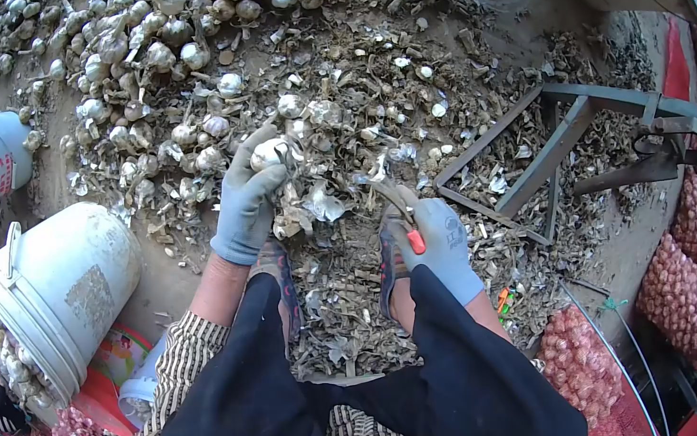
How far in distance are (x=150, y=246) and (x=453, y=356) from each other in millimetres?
622

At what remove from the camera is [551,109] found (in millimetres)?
468

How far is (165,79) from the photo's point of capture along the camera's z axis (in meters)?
0.403

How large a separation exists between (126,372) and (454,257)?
80.0 cm

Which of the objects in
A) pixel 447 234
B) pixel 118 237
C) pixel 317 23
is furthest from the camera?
pixel 118 237

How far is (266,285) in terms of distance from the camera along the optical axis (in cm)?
36.0

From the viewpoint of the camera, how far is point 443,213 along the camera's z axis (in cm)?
38.3

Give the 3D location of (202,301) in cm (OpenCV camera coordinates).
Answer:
(-17.4, 10.3, 31.2)

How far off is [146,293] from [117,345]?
0.205 m

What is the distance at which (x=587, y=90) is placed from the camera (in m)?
0.316

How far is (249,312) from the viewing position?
0.291 meters

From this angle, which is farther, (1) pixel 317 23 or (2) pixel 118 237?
(2) pixel 118 237

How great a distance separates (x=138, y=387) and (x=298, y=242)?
0.444m

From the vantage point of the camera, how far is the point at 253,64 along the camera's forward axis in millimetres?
426

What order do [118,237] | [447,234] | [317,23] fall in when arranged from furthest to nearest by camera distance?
1. [118,237]
2. [317,23]
3. [447,234]

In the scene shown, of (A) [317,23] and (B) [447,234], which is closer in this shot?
(B) [447,234]

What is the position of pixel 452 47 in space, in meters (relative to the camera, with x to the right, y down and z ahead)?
(0.199, -0.304, 0.445)

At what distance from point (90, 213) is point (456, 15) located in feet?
2.752

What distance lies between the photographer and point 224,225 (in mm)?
316

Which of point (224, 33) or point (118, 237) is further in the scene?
point (118, 237)

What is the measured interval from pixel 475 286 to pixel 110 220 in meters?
0.704

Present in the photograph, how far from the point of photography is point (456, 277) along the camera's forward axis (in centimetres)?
35.7

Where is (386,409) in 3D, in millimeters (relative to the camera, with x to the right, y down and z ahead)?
(55, 241, 311)
